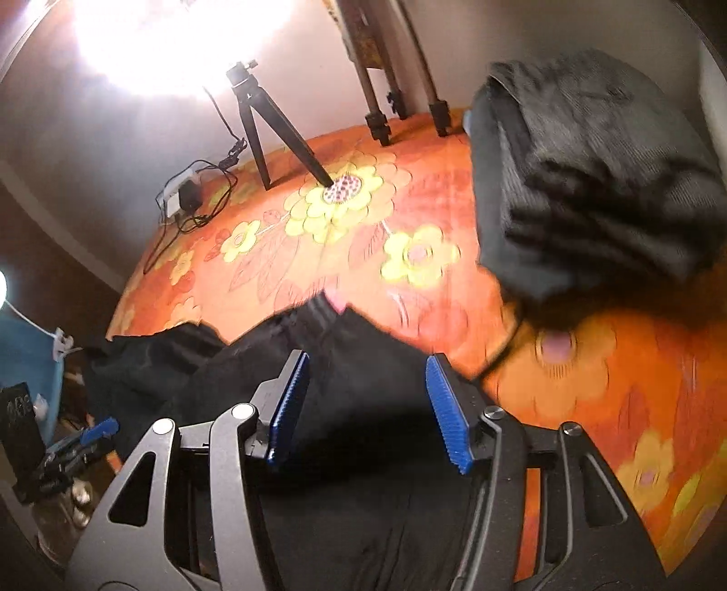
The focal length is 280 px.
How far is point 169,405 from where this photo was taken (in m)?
0.236

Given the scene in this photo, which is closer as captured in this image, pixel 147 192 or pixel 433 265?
pixel 433 265

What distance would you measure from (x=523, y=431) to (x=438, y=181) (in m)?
0.272

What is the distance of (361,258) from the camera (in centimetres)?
26.2

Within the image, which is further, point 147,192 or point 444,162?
point 147,192

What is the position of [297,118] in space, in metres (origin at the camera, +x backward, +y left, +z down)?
(-0.419, 0.118, -0.299)

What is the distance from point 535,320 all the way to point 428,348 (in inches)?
3.30

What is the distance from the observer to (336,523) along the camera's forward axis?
5.57 inches

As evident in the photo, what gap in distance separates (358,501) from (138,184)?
0.894 m

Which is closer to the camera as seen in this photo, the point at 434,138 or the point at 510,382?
the point at 510,382

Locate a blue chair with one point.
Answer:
(27, 355)

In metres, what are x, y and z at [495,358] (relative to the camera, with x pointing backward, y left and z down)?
(-0.175, -0.090, 0.048)

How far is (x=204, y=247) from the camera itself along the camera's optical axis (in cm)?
39.4

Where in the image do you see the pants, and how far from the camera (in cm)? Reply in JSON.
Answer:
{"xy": [363, 363], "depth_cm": 17.5}

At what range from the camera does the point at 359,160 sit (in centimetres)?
35.5

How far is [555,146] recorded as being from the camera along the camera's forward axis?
13.0cm

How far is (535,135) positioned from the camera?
6.01 inches

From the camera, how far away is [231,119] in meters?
0.409

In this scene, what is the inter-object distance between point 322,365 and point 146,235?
3.455ft
